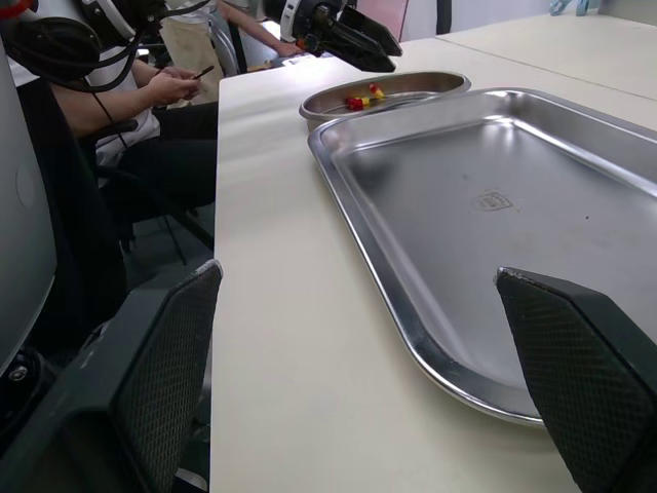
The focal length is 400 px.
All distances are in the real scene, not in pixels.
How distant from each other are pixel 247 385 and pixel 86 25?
340 mm

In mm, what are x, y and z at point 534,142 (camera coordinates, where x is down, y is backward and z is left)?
(-87, -322, -166)

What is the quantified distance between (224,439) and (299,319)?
65mm

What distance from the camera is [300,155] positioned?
1.235 feet

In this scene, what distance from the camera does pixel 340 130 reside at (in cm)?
35.1

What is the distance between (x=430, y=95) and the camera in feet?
1.483

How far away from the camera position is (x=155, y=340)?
0.064 meters

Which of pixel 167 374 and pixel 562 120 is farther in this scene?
pixel 562 120

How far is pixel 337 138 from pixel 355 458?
269 millimetres

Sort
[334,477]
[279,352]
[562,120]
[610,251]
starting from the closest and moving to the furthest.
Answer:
[334,477] → [279,352] → [610,251] → [562,120]

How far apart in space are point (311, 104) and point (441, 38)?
0.421 metres

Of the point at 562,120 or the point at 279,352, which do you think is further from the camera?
the point at 562,120

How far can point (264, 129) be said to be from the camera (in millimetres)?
453

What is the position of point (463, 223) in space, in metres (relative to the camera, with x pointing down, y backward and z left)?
(-0.016, -0.245, -0.082)

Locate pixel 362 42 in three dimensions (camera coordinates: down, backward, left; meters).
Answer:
(-0.190, -0.365, -0.031)

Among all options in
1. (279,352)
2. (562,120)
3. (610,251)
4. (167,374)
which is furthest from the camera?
(562,120)

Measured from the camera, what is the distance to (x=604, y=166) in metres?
0.273

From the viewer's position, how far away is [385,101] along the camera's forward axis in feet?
1.506

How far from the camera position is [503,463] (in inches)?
5.10

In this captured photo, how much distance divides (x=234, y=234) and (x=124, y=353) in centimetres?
22.4

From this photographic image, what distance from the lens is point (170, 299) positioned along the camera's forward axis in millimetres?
71

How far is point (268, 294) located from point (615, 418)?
17.7cm
